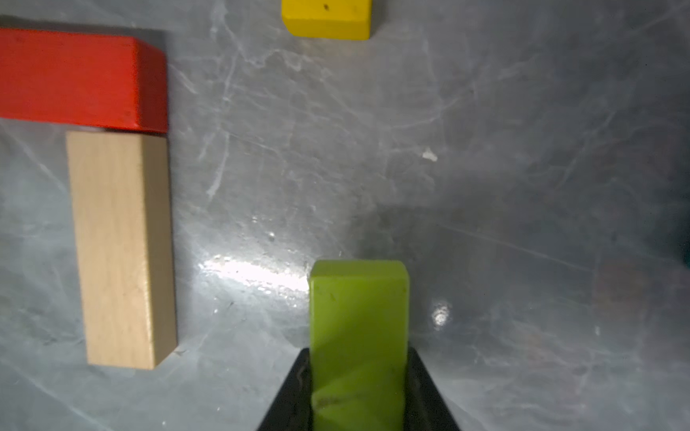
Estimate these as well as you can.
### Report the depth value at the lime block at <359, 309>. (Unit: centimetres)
That's 7.3 centimetres.

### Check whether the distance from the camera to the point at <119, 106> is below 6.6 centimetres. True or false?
false

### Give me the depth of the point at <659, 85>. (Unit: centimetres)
I'd say 9.6 centimetres.

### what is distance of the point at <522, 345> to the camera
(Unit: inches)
Depth: 4.5 inches.

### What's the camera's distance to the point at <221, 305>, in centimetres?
Approximately 12.1 centimetres.

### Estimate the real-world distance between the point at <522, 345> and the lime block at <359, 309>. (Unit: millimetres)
They're about 89 millimetres apart.

